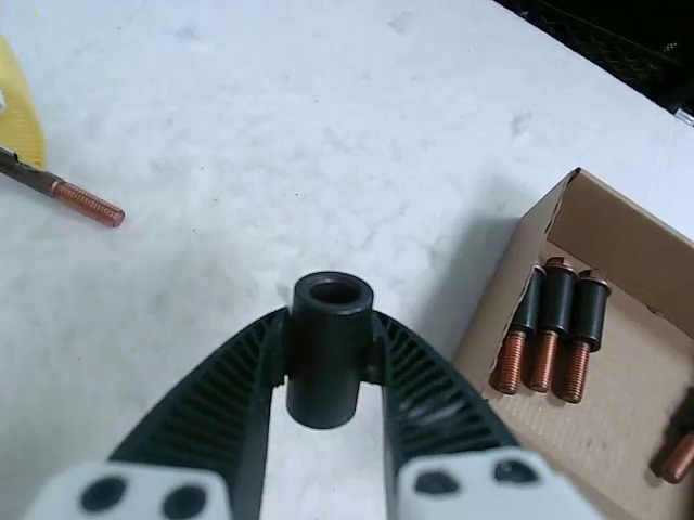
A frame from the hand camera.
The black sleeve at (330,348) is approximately 2.2 cm in width.
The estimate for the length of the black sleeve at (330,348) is 4.2 cm.
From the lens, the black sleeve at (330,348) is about 12.0 cm away.
